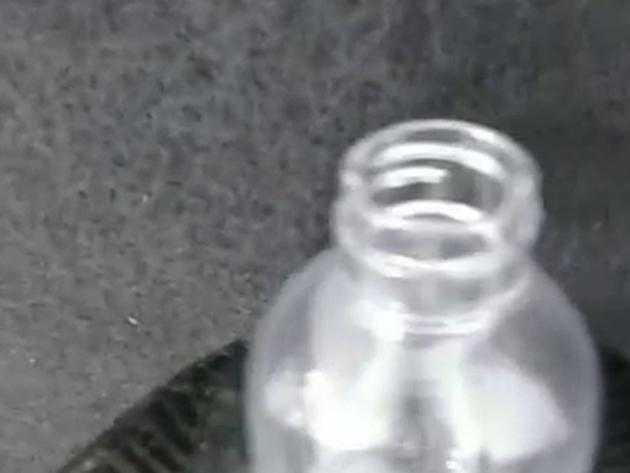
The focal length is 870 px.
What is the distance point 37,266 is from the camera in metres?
0.136

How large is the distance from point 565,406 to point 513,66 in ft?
0.149

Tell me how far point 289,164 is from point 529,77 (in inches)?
1.26

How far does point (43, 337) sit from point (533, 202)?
8.6 cm

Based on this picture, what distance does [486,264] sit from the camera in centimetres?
10.7

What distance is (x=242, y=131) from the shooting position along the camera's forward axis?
0.362ft

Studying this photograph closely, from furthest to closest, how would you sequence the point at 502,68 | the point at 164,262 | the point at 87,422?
1. the point at 87,422
2. the point at 164,262
3. the point at 502,68

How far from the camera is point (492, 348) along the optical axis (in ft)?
0.365

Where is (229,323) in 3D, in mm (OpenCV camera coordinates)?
(-13, 13, 133)

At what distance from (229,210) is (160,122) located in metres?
0.015

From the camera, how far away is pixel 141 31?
105mm

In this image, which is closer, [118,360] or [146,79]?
[146,79]

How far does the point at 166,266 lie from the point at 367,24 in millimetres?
51

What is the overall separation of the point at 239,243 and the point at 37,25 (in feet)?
0.124

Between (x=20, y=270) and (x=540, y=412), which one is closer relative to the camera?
(x=540, y=412)

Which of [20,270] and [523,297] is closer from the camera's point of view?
[523,297]

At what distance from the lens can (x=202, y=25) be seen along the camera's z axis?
102 mm

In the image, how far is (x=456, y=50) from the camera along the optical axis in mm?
96

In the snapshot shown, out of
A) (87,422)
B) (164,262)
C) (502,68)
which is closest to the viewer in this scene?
(502,68)

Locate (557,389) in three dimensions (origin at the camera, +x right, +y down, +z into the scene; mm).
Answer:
(32, 20, 112)

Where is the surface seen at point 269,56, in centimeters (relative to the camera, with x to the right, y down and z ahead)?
(-0.5, -2.1, 10.3)

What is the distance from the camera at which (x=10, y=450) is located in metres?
0.172

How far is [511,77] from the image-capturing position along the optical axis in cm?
9.7
